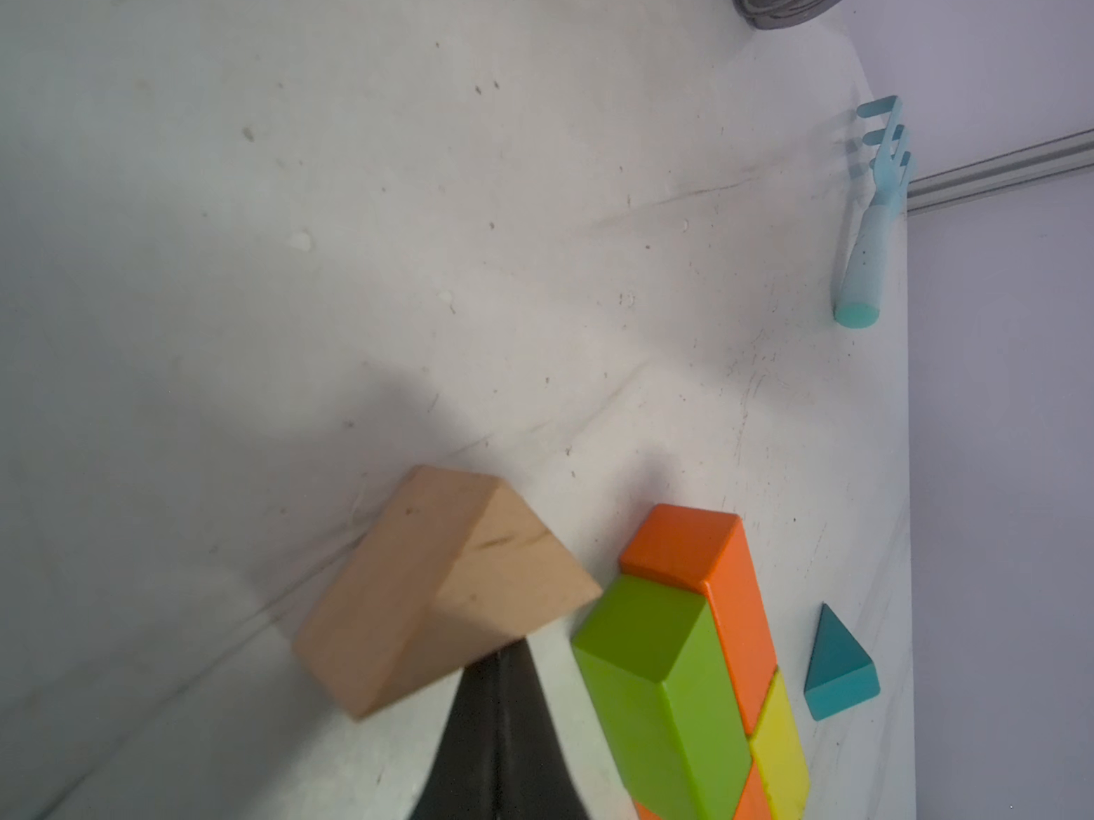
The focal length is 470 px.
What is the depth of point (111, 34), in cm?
7.2
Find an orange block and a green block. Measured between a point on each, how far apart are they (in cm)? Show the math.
Orange block: pixel (690, 546), depth ~ 14.7 cm
Green block: pixel (648, 642), depth ~ 12.7 cm
Offset across the image ~ 2.6 cm
Depth offset = 14.7 - 12.7 = 2.0 cm
Total distance = sqrt(offset across the image**2 + depth offset**2) = sqrt(2.6**2 + 2.0**2) = 3.3 cm
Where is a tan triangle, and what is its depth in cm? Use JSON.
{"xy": [460, 572], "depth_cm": 7.7}
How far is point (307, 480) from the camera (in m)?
0.090
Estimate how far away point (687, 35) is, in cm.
20.2
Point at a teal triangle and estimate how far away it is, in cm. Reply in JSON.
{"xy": [839, 657], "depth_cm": 27.6}
